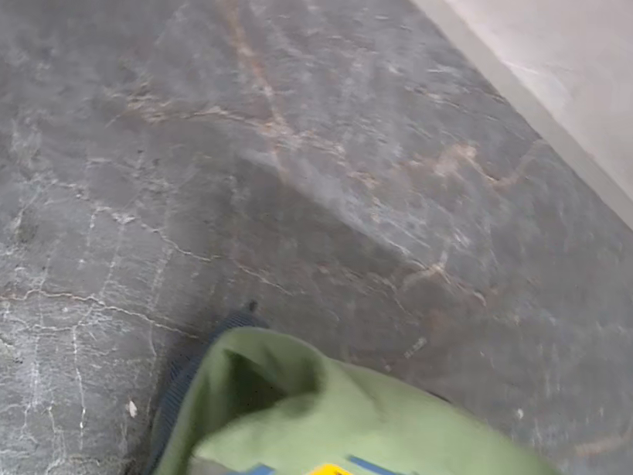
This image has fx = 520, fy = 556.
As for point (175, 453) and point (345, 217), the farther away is point (345, 217).
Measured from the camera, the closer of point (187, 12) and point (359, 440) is point (359, 440).
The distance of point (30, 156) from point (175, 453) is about 108 millimetres.
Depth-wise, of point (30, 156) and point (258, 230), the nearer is point (30, 156).
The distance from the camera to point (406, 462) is 191 millimetres.
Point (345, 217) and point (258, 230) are 51 millimetres apart.
